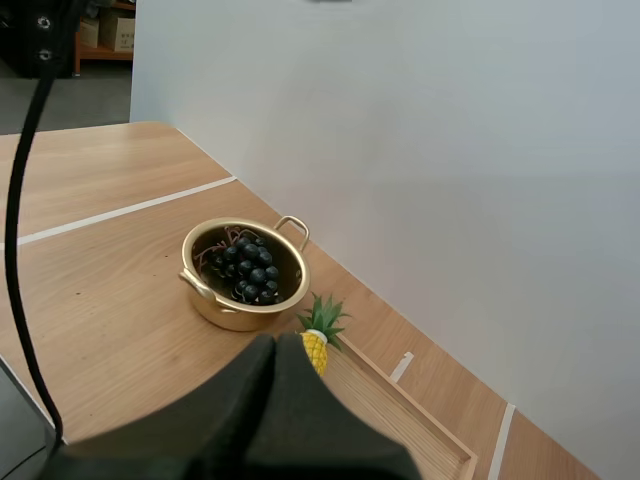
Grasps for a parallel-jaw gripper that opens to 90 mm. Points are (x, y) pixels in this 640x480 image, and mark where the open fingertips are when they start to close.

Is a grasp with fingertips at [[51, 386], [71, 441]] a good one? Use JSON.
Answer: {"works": false, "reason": "finger_hits_object"}

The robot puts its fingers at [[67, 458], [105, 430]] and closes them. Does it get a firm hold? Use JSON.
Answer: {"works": false, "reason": "misses"}

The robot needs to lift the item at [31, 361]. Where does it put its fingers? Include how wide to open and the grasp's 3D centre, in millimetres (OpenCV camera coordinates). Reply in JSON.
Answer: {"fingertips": [[22, 310], [47, 376]], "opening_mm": 72, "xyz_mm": [-242, 83, 322]}

